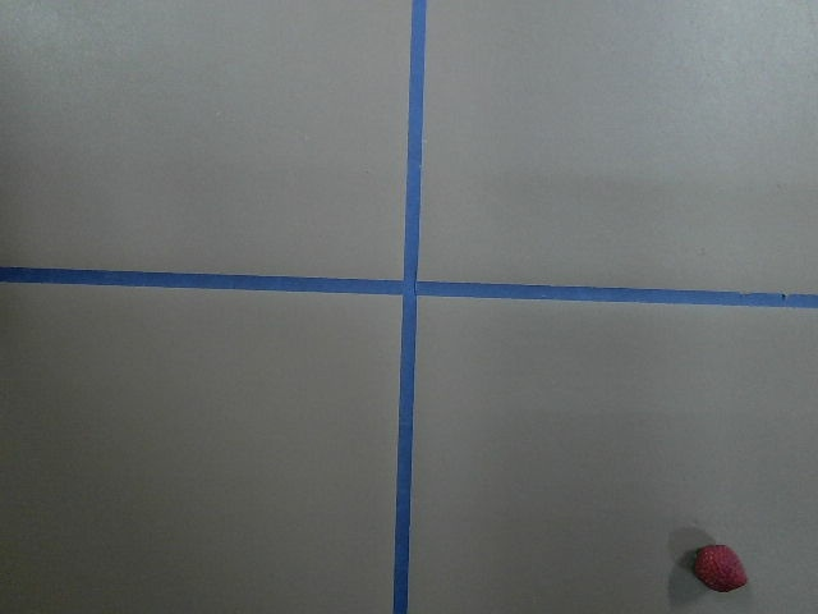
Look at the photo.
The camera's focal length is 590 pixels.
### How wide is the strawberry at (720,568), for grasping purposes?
2.8 cm

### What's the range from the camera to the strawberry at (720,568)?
39.0 cm

